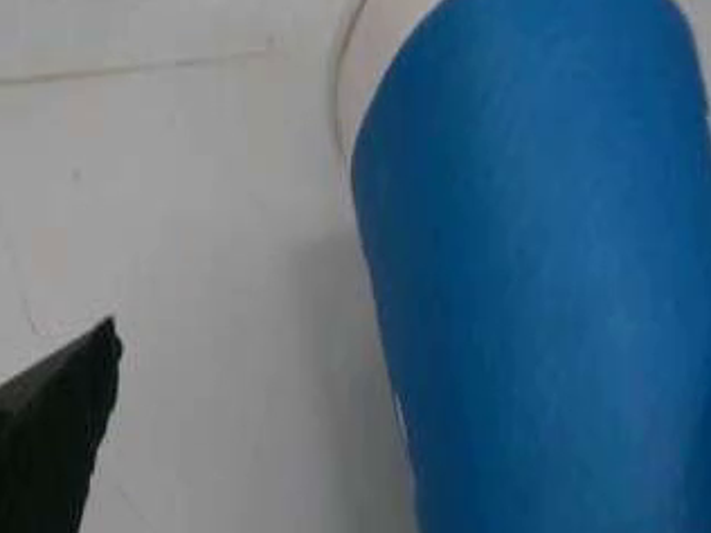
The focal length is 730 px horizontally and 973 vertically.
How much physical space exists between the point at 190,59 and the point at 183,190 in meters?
0.04

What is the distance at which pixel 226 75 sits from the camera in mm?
234

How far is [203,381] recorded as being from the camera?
0.585 feet

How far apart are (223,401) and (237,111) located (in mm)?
78

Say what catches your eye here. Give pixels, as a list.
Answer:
- blue paper cup (570, 291)

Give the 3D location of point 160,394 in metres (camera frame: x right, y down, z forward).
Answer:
(-0.048, 0.024, 0.176)

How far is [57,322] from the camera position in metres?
0.19

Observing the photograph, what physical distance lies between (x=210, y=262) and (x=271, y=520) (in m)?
0.06

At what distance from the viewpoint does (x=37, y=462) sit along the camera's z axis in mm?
90

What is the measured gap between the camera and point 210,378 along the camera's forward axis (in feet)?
0.59

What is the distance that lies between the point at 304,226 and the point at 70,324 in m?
0.07

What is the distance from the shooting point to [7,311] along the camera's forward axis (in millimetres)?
189

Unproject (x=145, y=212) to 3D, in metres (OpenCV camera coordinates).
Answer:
(-0.060, -0.011, 0.205)

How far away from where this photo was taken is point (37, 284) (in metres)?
0.19

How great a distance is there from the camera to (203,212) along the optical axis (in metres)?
0.20
